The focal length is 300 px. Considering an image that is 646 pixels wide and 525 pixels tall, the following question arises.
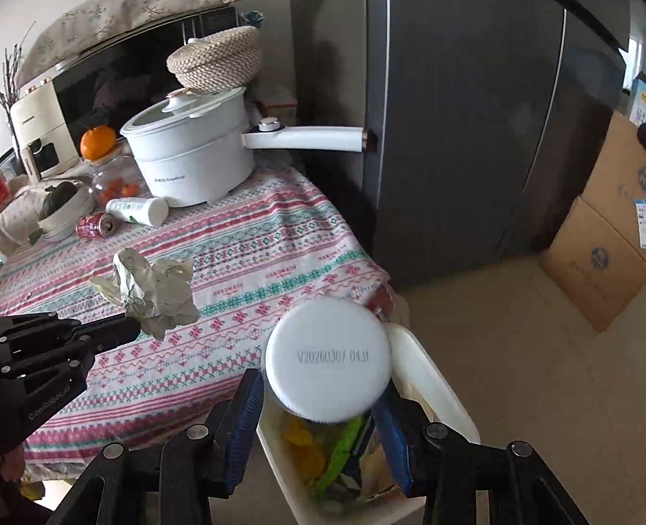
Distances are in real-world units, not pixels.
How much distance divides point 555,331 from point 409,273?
19.18 inches

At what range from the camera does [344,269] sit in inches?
13.83

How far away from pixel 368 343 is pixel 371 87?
1.465 feet

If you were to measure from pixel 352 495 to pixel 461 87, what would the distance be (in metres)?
0.658

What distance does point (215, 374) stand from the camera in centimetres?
27.7

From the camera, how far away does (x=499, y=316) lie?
67.7 cm

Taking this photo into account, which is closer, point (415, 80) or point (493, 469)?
point (493, 469)

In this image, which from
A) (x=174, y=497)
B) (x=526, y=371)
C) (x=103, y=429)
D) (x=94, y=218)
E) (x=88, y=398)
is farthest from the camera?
(x=526, y=371)

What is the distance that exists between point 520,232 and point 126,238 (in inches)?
38.32

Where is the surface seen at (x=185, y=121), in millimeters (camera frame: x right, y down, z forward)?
(-201, -217, 372)

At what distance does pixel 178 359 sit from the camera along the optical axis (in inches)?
11.47

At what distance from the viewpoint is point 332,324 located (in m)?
0.092

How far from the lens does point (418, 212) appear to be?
0.556 meters

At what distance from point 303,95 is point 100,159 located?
1.971ft

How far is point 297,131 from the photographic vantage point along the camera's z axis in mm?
450

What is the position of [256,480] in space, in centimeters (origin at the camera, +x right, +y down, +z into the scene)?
(-12.5, 40.4, 43.4)

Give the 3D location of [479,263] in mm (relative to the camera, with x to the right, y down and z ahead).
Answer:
(450, -8, 767)

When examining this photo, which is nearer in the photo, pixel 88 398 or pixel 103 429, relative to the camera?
pixel 103 429

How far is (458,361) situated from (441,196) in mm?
368

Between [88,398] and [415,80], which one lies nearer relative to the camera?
[88,398]

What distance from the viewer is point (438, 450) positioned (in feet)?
0.210

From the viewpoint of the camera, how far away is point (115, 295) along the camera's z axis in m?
0.177

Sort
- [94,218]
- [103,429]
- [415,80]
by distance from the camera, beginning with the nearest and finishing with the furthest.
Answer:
[103,429]
[415,80]
[94,218]
